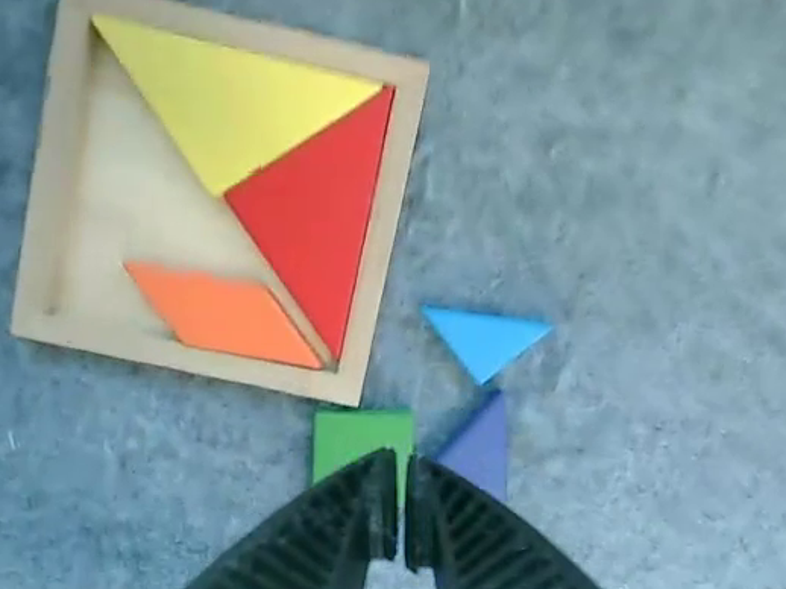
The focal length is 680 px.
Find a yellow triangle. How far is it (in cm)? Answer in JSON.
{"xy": [228, 100], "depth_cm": 22.6}
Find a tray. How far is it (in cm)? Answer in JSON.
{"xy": [46, 192], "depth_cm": 22.8}
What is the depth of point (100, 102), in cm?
23.1
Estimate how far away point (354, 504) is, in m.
0.11
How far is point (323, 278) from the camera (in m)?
0.23
